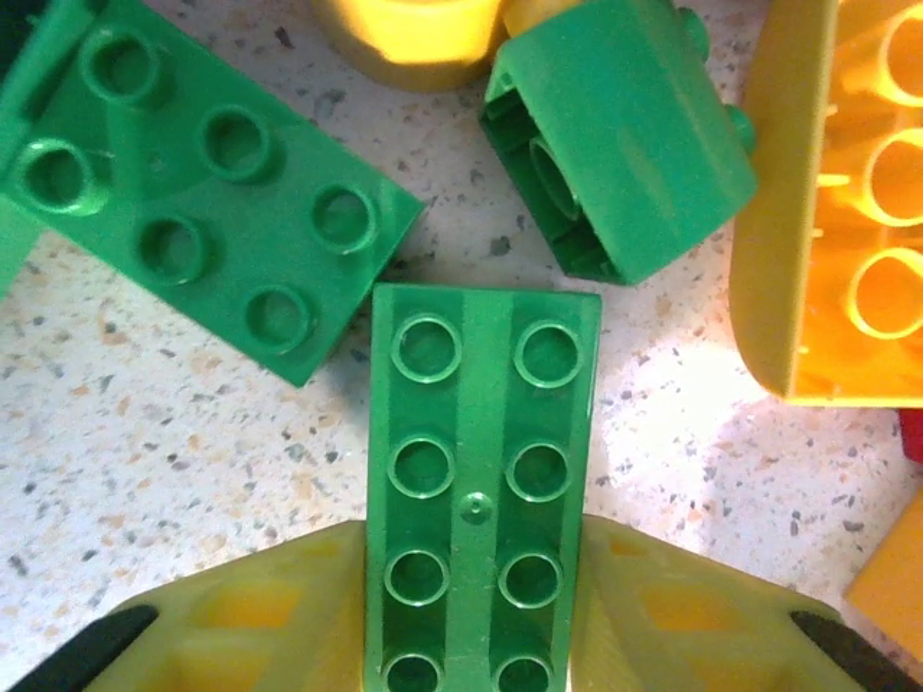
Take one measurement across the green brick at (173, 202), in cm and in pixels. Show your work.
Real span ~ 3.0 cm
Opposite edges: (127, 274), (251, 83)
Span in the image = sqrt((251 - 127)**2 + (274 - 83)**2) = 228 px
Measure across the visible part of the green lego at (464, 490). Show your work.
Real span ~ 3.1 cm
Opposite edges: (368, 487), (583, 495)
Span in the image = sqrt((583 - 368)**2 + (495 - 487)**2) = 215 px
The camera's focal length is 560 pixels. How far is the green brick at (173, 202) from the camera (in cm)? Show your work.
Depth = focal length * real span / span in the image = 560 * 3.0 / 228 = 7.4 cm
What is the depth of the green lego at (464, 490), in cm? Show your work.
Depth = focal length * real span / span in the image = 560 * 3.1 / 215 = 8.1 cm
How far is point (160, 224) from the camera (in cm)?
7.4
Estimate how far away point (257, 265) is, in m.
0.075
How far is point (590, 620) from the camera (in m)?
0.077
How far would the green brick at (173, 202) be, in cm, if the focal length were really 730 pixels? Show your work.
Depth = focal length * real span / span in the image = 730 * 3.0 / 228 = 9.6 cm
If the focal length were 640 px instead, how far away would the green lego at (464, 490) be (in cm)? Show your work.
Depth = focal length * real span / span in the image = 640 * 3.1 / 215 = 9.2 cm
